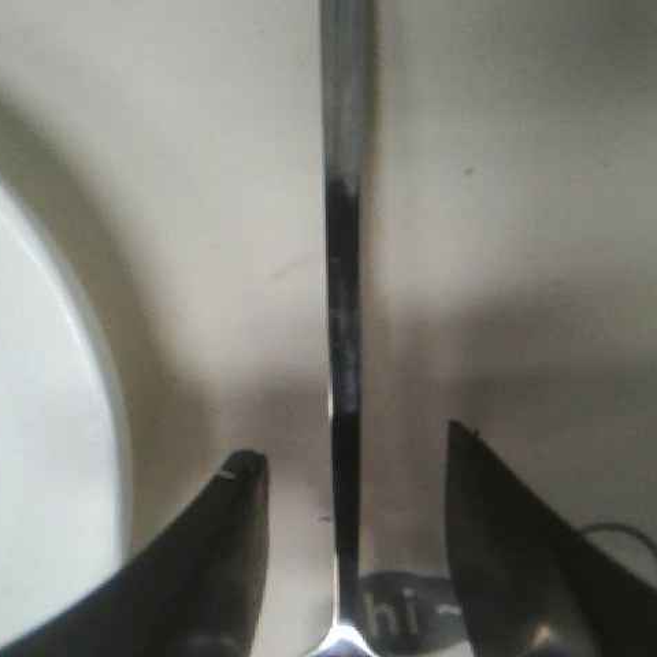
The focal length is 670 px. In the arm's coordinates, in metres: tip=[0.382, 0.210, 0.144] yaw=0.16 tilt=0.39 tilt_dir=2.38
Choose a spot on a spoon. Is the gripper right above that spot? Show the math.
Spoon: pixel (349, 129)
Where the gripper would land: (391, 460)
Gap right in the image ≈ -0.006 m
Gap up in the image ≈ 0.068 m
Image right, in the arm's axes = (cos(yaw), sin(yaw)) = (cos(0.16), sin(0.16)) = (0.987, 0.159)
Image up, in the arm's axes = (-sin(yaw), cos(yaw)) = (-0.159, 0.987)
Move = gap right * image right + gap up * image up = -0.006 * (0.987, 0.159) + 0.068 * (-0.159, 0.987) = (-0.017, 0.066) m
Goal = tip + move = (0.382, 0.210) + (-0.017, 0.066) = (0.365, 0.276) m
Distance to move = sqrt((-0.017)^2 + 0.066^2) = 0.068 m
Lined up (within 0.02 m)? 0.068 >= 0.02, so no
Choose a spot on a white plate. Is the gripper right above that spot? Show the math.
White plate: pixel (18, 430)
Where the gripper would land: (391, 460)
Gap right in the image ≈ -0.082 m
Gap up in the image ≈ 0.006 m
Image right, in the arm's axes = (cos(yaw), sin(yaw)) = (cos(0.16), sin(0.16)) = (0.987, 0.159)
Image up, in the arm's axes = (-sin(yaw), cos(yaw)) = (-0.159, 0.987)
Move = gap right * image right + gap up * image up = -0.082 * (0.987, 0.159) + 0.006 * (-0.159, 0.987) = (-0.082, -0.007) m
Goal = tip + move = (0.382, 0.210) + (-0.082, -0.007) = (0.300, 0.203) m
Distance to move = sqrt((-0.082)^2 + (-0.007)^2) = 0.082 m
Lined up (within 0.02 m)? 0.082 >= 0.02, so no
